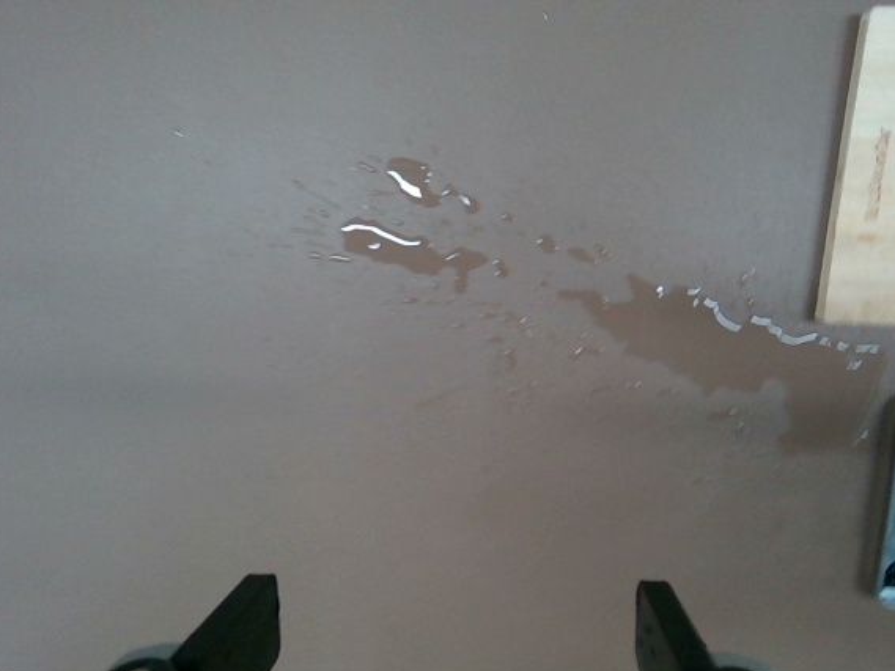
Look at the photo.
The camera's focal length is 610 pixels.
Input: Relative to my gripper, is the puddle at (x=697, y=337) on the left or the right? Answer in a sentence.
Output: The side of the gripper that the puddle at (x=697, y=337) is on is the right.
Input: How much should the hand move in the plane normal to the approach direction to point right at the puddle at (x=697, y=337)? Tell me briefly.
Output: Shift 18 cm right and 7 cm up.
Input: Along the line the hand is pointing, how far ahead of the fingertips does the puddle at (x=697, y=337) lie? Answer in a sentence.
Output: In the gripper's forward direction, the gap from the tips to the puddle at (x=697, y=337) measures 37 cm.
